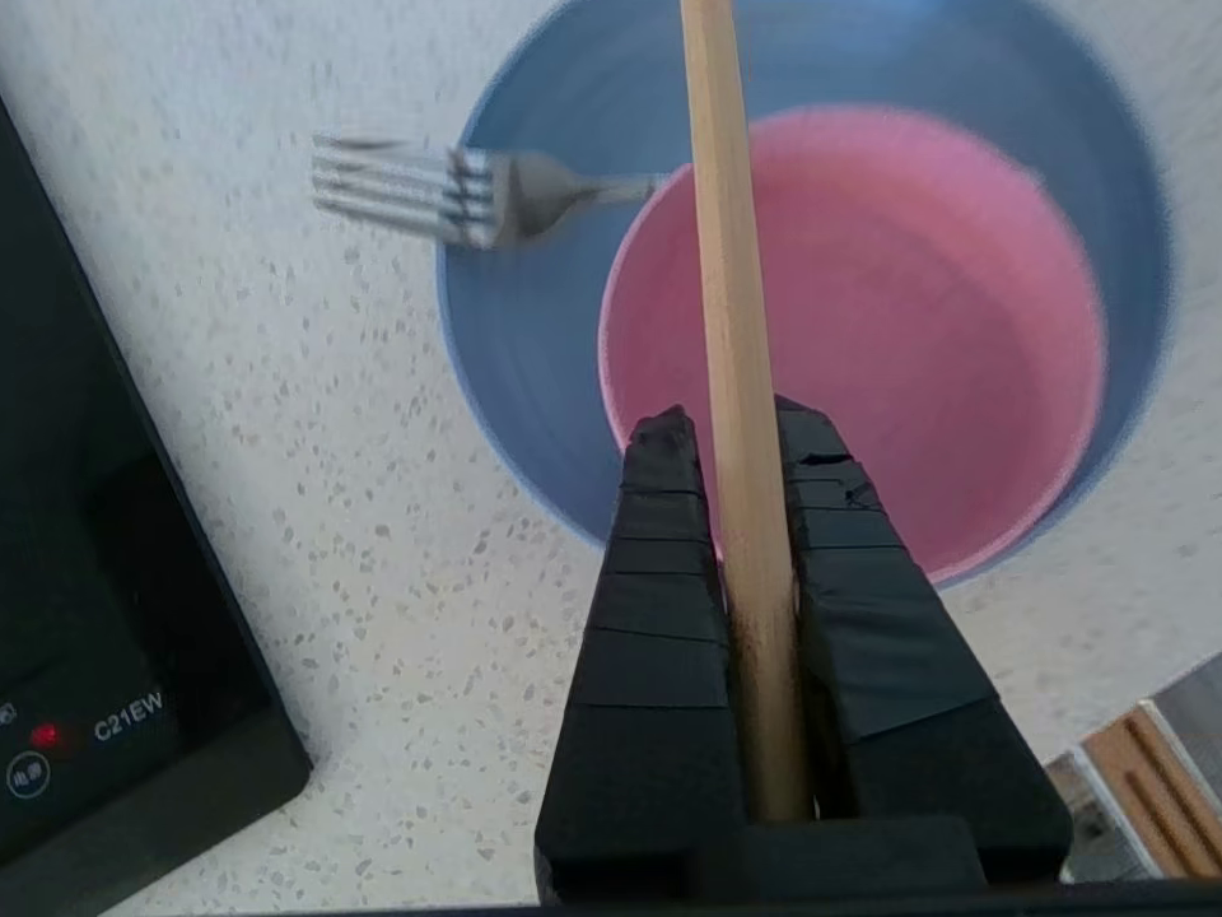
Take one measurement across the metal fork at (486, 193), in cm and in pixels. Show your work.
True span ≈ 2.5 cm
Edge pixels: (483, 248), (490, 152)
Span in the image = sqrt((490 - 483)^2 + (248 - 152)^2) = 96 px
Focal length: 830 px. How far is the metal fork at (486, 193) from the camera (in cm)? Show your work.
Distance from the camera = focal length * true span / span in the image = 830 * 2.5 / 96 = 21.6 cm
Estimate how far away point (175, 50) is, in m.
0.275
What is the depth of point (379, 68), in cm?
27.3
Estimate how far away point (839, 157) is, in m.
0.205
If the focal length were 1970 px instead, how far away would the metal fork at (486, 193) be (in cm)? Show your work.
Distance from the camera = focal length * true span / span in the image = 1970 * 2.5 / 96 = 51.3 cm
